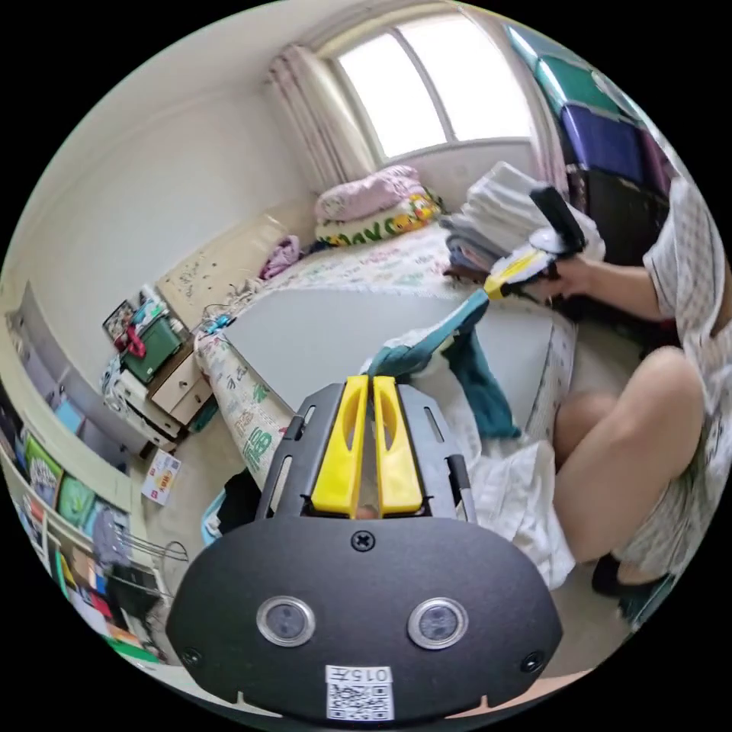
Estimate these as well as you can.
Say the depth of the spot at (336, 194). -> 1.28 meters, roughly.
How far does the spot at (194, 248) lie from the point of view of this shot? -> The spot at (194, 248) sits about 1.32 meters away.
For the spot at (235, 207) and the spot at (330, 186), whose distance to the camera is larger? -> My answer is the spot at (330, 186).
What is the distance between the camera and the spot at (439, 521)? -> It's roughly 0.05 meters from the lens.
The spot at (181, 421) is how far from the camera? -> Depth: 1.23 meters.
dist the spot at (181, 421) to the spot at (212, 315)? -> About 0.84 meters, straight-line.
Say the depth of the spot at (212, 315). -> Its depth is about 1.31 meters.
